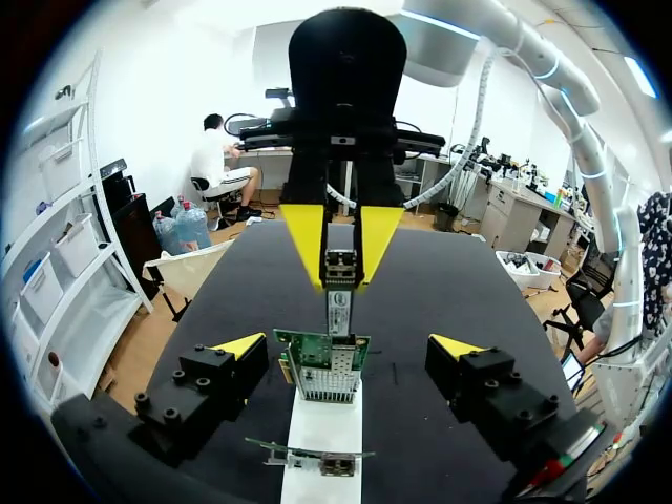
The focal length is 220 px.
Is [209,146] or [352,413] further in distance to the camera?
[209,146]

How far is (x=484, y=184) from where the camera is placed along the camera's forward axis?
72.27 inches

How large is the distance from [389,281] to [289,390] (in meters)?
0.262

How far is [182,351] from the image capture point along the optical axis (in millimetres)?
244

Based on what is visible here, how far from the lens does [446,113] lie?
2196mm

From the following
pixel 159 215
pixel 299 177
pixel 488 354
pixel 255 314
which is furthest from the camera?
pixel 159 215

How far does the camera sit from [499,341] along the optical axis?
0.959 ft

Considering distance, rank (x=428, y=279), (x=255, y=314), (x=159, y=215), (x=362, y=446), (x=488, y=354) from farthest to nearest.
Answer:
(x=159, y=215) > (x=428, y=279) > (x=255, y=314) > (x=362, y=446) > (x=488, y=354)

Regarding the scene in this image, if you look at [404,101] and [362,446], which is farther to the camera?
[404,101]

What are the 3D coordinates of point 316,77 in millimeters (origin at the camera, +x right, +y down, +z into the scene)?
(-19, -116, 107)

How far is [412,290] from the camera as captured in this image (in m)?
0.396

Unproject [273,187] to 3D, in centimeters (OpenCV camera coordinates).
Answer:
(-97.4, -93.2, 275.4)

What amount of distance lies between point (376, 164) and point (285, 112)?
0.078 meters

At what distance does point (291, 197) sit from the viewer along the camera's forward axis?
0.132 metres

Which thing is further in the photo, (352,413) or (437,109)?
(437,109)

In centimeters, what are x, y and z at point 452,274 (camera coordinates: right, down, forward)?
(22.8, 3.8, 43.8)

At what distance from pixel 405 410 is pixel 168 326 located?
150.6 centimetres

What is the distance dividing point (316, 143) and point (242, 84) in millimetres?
3282

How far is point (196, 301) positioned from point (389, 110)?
1.327ft

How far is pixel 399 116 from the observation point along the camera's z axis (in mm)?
2282

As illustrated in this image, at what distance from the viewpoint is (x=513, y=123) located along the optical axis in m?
1.922

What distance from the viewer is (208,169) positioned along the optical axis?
1653 millimetres

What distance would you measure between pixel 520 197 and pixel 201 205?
3317 millimetres
